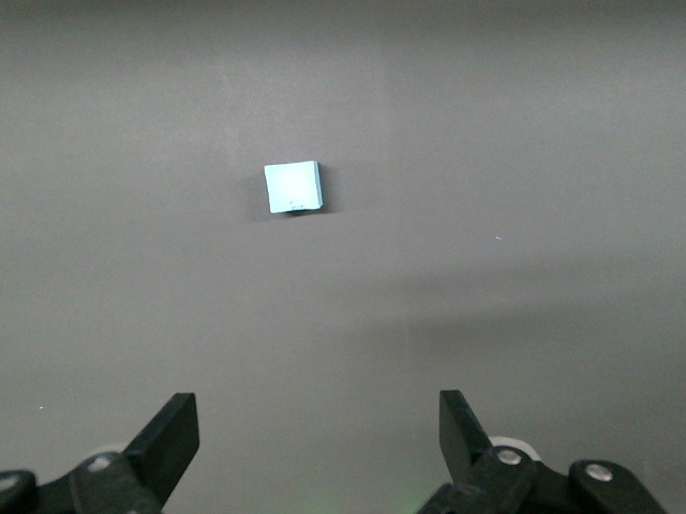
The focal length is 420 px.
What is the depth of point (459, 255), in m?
0.584
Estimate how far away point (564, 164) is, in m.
0.560
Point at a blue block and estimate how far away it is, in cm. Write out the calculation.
Pixel: (294, 187)
Opposite edges: (268, 189), (320, 184)
Size in pixels = √((320 − 268)² + (189 − 184)²) = 52 px
True size ≈ 6.4 cm
Distance from the camera = focal length × true size ÷ size in pixels = 420 × 6.4 ÷ 52 = 51.7 cm
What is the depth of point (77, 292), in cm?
59.8
